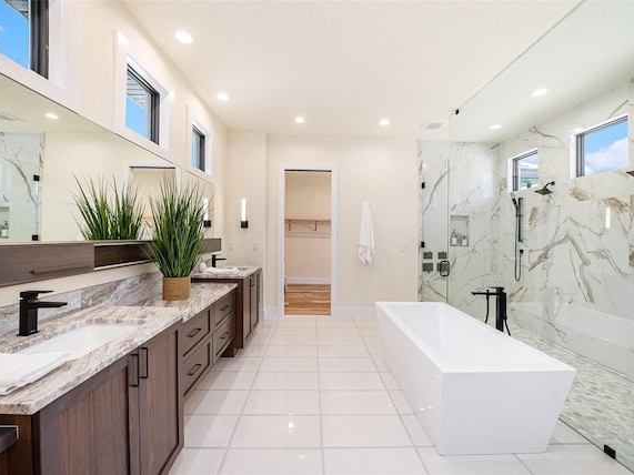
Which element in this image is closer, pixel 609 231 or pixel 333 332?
pixel 609 231

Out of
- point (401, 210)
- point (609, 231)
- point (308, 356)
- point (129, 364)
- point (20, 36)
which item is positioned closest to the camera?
point (129, 364)

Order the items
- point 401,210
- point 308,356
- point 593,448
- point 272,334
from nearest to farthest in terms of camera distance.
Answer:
point 593,448 < point 308,356 < point 272,334 < point 401,210

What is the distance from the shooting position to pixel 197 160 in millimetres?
3540

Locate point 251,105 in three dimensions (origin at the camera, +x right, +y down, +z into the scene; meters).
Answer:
(-0.80, -1.59, 3.52)

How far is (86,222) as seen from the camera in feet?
5.34

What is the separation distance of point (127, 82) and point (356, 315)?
3928 millimetres

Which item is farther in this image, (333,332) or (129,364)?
(333,332)

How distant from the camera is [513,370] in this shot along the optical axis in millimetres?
1584

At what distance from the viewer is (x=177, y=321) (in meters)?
1.54

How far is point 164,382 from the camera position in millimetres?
1397

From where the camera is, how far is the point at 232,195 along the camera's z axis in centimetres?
435

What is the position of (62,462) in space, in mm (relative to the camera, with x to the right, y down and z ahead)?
(-719, 635, 818)

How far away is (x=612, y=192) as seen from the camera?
2110mm

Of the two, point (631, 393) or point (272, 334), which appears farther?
point (272, 334)

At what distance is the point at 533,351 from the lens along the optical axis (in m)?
1.86

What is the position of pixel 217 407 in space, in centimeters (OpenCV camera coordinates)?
(-73, 124, 212)

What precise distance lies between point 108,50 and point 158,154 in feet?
2.44

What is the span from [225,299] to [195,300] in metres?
0.57

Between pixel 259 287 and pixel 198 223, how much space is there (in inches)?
69.9

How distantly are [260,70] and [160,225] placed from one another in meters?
1.75

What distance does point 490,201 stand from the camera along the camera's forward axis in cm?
336

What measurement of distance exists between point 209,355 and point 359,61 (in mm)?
2790
